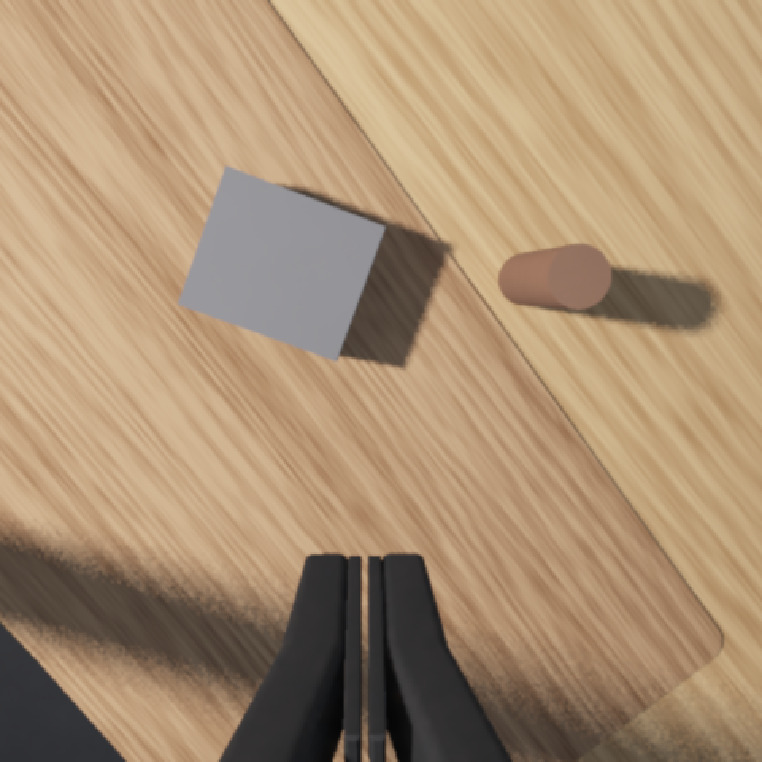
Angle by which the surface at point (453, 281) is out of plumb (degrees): 89 degrees
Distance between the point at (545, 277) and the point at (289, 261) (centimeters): 11.4 cm
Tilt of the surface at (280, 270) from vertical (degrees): 90 degrees
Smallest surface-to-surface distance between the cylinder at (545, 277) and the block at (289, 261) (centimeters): 6.6 cm
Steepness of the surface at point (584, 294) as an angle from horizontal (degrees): 0 degrees
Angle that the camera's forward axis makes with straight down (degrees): 9 degrees
